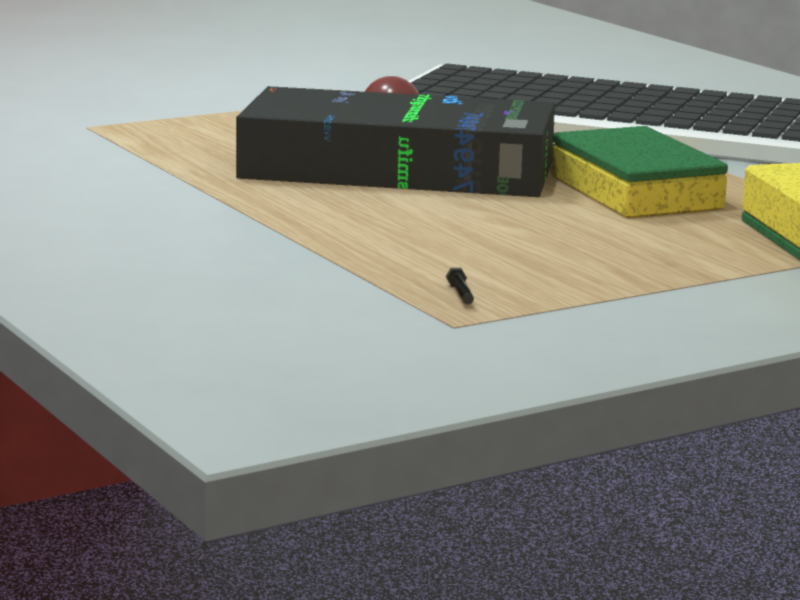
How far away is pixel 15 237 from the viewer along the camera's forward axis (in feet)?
3.68

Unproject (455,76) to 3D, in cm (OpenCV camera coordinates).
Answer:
(3.9, -15.7, 145.7)

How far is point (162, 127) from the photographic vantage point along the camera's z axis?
53.77 inches

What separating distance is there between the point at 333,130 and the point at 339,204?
5.4cm

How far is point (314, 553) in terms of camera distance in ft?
8.36

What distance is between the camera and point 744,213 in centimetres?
117.8

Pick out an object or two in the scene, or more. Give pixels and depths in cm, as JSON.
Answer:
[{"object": "sponge", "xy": [639, 171], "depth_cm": 117.5}]

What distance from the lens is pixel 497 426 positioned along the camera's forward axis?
88.7cm

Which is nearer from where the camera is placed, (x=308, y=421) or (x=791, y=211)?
(x=308, y=421)

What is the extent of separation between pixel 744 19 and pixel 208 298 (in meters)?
2.79

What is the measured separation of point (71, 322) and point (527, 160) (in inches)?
13.19

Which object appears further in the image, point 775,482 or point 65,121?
point 775,482

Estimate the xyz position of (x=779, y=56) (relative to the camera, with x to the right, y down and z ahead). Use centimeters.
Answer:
(67.3, -43.2, 368.3)

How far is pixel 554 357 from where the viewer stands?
959 mm

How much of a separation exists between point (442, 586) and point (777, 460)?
62.6cm

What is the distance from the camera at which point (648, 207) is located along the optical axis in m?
1.18

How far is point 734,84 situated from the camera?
1537 millimetres

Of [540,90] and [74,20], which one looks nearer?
[540,90]
